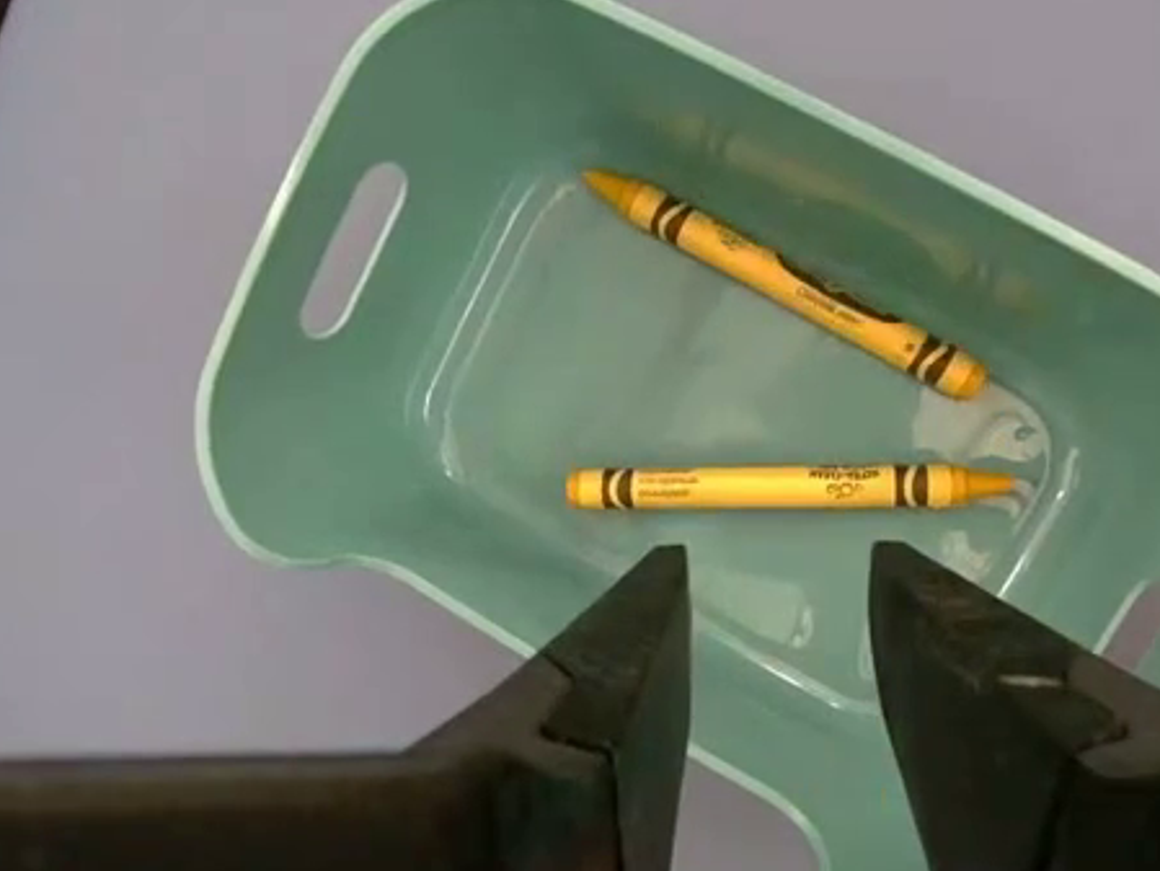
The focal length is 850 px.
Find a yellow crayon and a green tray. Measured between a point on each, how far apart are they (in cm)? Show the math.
Yellow crayon: at (897, 342), depth ~ 17.0 cm
Green tray: at (541, 350), depth ~ 18.8 cm
Difference across the image ~ 7.5 cm
Depth difference = 18.8 - 17.0 = 1.8 cm
Total distance = sqrt(difference across the image**2 + depth difference**2) = sqrt(7.5**2 + 1.8**2) = 7.7 cm
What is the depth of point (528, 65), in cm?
14.7
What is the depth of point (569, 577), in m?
0.183
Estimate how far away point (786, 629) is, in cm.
18.2
